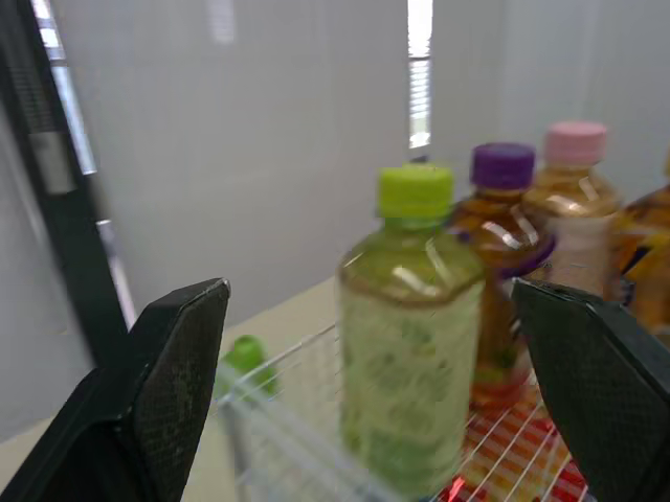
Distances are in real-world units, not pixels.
Between point (436, 242) and point (465, 363), the distance is 51 millimeters.
From the camera's viewpoint, the closer of point (597, 144) and point (91, 277) is point (597, 144).
Between point (84, 166) and point (465, 363), the one more in the foreground is point (465, 363).
